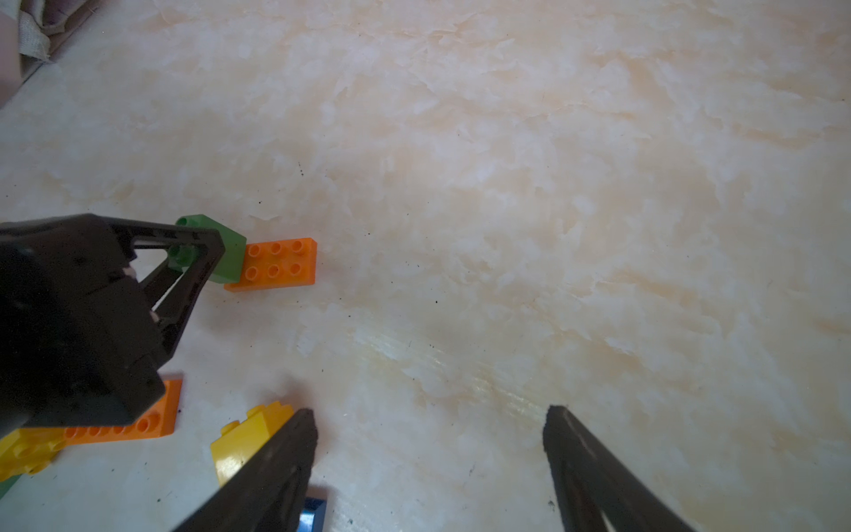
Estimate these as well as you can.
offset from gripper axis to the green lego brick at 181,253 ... left 14.0 centimetres and up 1.4 centimetres
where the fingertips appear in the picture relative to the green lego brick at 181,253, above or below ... below
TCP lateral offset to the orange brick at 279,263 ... left 10.8 centimetres
